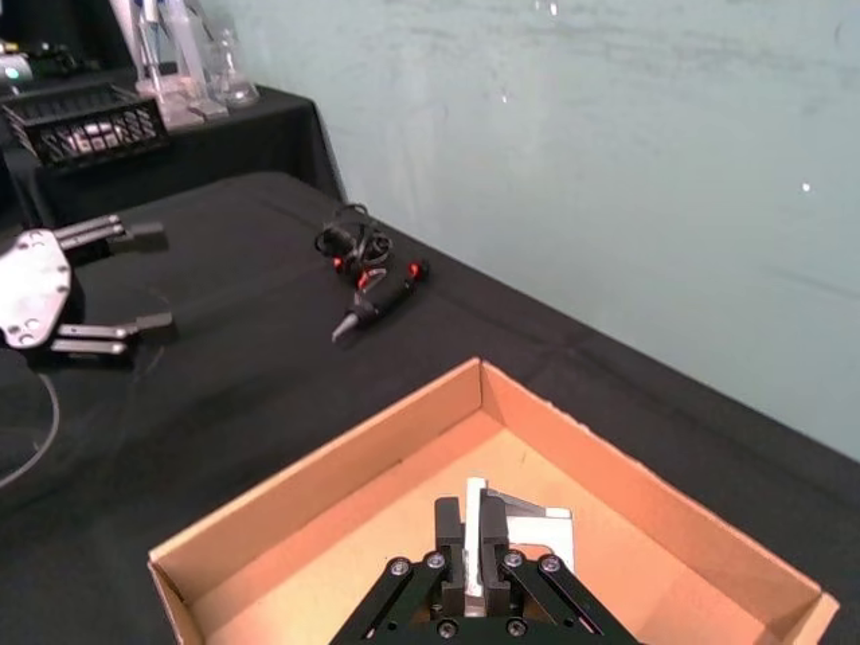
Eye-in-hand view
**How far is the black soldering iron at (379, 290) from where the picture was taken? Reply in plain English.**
The distance between the lens and the black soldering iron at (379, 290) is 44.0 cm.

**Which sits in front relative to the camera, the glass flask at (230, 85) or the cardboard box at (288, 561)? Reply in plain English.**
Of the glass flask at (230, 85) and the cardboard box at (288, 561), the camera is closer to the cardboard box.

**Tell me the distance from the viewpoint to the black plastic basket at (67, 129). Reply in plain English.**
From the look of it, the black plastic basket at (67, 129) is 89.0 cm from the camera.

